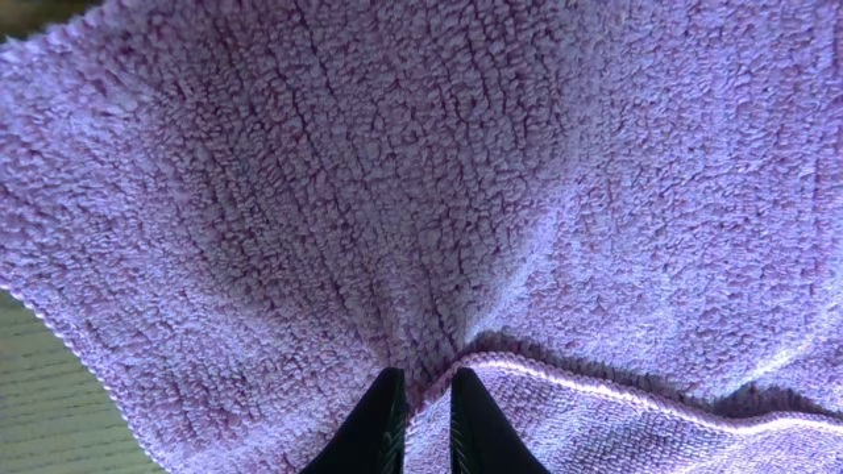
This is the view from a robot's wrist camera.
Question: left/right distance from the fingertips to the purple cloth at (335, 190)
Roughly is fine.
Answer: left by 17 millimetres

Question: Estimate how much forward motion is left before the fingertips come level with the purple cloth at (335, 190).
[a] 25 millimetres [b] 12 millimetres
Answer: [b] 12 millimetres

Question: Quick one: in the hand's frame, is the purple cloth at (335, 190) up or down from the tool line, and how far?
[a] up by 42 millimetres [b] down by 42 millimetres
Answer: [a] up by 42 millimetres

